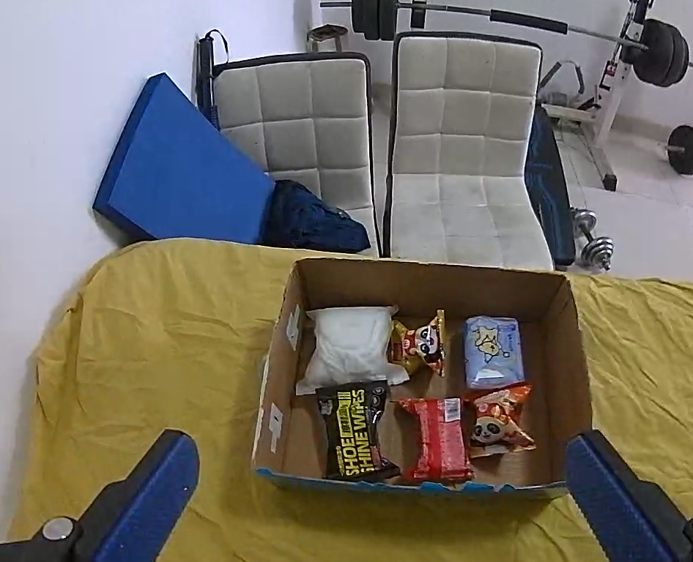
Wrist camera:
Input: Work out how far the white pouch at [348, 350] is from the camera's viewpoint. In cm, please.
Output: 52.0 centimeters
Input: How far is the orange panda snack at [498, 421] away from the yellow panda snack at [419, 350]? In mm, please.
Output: 129 millimeters
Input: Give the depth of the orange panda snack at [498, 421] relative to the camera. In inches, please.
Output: 17.9 inches
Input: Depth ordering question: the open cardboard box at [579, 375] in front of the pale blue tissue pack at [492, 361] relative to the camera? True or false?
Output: True
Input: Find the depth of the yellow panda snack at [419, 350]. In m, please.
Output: 0.528 meters
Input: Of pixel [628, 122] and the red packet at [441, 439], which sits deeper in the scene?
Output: Pixel [628, 122]
